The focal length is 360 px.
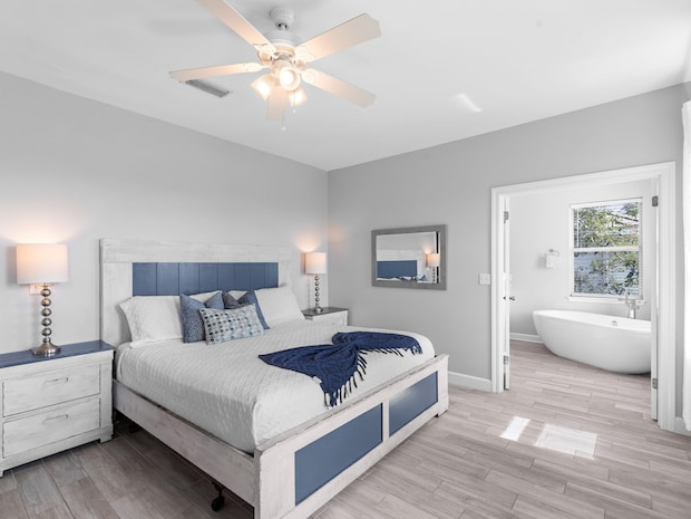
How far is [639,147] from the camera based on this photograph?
2.83 metres

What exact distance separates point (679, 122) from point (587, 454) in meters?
2.51

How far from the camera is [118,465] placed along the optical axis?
2365 mm

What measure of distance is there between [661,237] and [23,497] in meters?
4.59

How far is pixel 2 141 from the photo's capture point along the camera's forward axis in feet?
8.41

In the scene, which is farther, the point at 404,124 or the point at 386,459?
the point at 404,124

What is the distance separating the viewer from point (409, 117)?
3313 mm

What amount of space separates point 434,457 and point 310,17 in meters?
2.80

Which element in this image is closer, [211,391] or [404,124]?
[211,391]

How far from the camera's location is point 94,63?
2422 mm

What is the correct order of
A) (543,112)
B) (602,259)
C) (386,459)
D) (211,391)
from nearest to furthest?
1. (211,391)
2. (386,459)
3. (543,112)
4. (602,259)

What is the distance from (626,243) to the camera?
199 inches

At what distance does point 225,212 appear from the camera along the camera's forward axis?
3887mm

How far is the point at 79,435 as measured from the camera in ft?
8.36

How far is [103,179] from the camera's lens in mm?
3037

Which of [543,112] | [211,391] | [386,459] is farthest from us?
[543,112]

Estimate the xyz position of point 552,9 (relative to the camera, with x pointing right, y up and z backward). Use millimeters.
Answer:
(1094, 1321, -1890)

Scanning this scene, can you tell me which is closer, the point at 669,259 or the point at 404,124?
the point at 669,259

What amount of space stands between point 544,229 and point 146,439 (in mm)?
5751

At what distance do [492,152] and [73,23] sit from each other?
134 inches

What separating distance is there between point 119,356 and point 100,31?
217cm

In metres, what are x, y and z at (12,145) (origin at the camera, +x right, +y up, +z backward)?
(-2.38, 0.81, -2.60)

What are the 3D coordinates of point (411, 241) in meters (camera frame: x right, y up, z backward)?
(0.78, 0.21, -4.23)
